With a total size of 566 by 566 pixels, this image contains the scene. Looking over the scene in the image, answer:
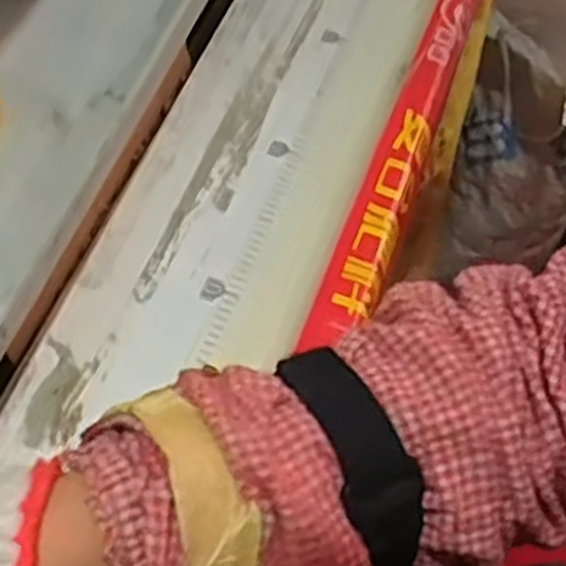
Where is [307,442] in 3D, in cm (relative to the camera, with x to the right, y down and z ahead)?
(0.7, 4.9, 27.4)

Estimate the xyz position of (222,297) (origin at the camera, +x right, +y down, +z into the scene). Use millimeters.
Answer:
(-30, 7, 441)

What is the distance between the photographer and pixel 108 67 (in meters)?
0.452

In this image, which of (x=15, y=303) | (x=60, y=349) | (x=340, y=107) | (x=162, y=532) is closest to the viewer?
(x=162, y=532)

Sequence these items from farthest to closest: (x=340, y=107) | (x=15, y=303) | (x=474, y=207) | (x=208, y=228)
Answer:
(x=474, y=207) > (x=340, y=107) > (x=208, y=228) > (x=15, y=303)

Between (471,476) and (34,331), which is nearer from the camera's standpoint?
(471,476)

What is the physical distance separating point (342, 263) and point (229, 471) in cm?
19.8

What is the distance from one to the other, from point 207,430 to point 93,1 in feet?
0.990

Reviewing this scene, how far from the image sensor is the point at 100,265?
1.490 feet

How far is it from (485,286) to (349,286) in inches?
4.96

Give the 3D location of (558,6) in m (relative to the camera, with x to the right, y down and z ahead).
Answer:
(0.282, -0.283, 0.911)

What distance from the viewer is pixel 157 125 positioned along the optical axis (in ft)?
1.678

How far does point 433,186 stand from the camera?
0.801 metres

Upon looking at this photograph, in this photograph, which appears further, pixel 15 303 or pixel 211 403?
pixel 15 303

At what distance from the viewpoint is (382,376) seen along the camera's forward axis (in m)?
0.295

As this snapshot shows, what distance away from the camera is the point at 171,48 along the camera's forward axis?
0.478 meters

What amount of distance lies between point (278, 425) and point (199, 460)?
0.029 metres

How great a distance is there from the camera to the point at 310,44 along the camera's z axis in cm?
55.0

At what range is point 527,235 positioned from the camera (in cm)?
99.8

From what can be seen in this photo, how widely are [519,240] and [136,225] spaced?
635 mm

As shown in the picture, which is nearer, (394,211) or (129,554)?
(129,554)

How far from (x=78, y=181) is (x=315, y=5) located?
9.21 inches

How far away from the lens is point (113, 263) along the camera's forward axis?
45.4cm
